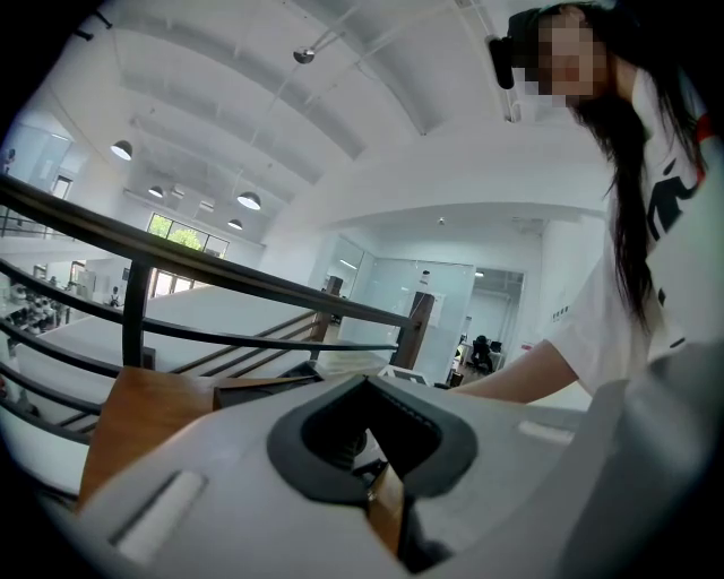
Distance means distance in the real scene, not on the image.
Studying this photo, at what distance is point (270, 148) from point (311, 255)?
2481 mm

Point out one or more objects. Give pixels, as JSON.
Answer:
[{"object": "worktop", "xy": [140, 412]}]

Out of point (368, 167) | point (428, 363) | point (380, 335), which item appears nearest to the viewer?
point (368, 167)

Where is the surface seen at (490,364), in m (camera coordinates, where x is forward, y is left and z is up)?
(3.927, -3.544, -2.066)

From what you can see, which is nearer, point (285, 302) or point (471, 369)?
point (285, 302)

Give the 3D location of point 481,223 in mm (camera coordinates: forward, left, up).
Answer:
(2640, -2144, 1240)

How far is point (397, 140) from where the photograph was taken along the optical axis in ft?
7.143

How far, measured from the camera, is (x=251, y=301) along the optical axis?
1765 mm

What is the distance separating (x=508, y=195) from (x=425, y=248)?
2347 mm

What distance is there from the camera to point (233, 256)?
14.491 feet

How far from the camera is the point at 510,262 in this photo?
2363 mm

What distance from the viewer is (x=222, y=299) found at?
58.45 inches

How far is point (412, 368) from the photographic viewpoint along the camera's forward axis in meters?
1.457

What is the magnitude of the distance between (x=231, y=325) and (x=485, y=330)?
546.8 centimetres

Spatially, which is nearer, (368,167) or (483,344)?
(368,167)

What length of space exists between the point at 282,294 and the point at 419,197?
1.753 meters

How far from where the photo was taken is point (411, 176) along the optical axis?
71.28 inches

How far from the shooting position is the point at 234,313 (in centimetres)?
158.6
